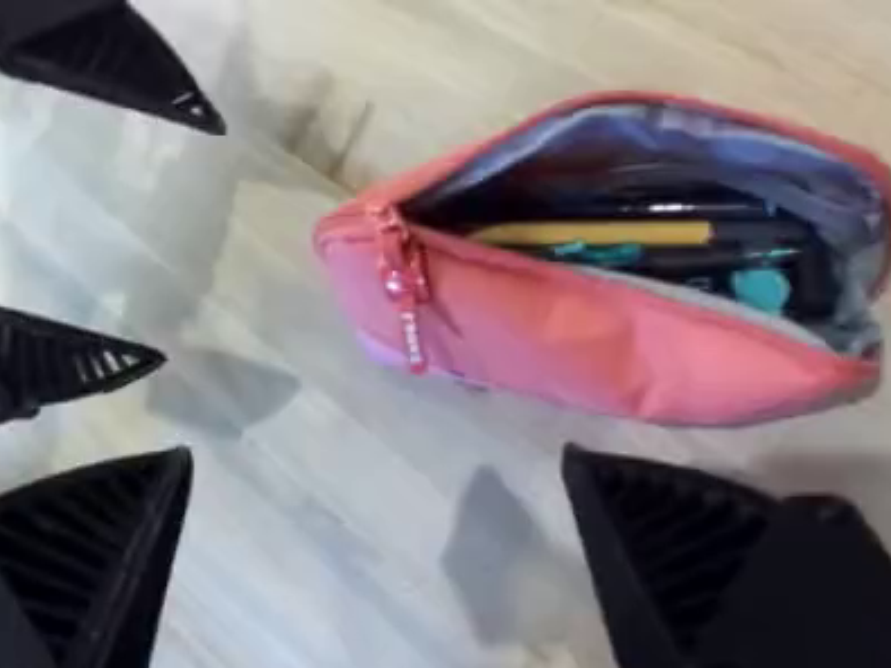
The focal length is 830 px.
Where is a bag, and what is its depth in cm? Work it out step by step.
Position in the image: (625, 339)
Edges: (331, 211), (885, 290)
Apparent span = sqrt((885 - 331)^2 + (290 - 211)^2) = 560 px
Actual span ≈ 21.5 cm
Distance from the camera = focal length * actual span / apparent span = 830 * 21.5 / 560 = 31.9 cm
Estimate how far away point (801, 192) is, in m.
0.306
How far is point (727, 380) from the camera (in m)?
0.287
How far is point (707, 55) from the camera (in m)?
0.366
